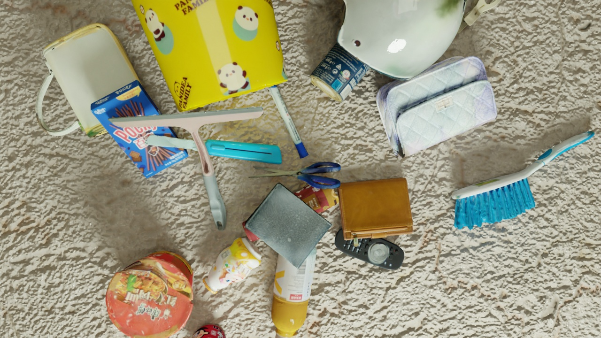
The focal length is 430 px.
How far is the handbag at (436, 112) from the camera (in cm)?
77.2
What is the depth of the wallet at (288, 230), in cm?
73.5
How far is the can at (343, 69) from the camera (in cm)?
75.7
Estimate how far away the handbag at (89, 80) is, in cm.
72.6
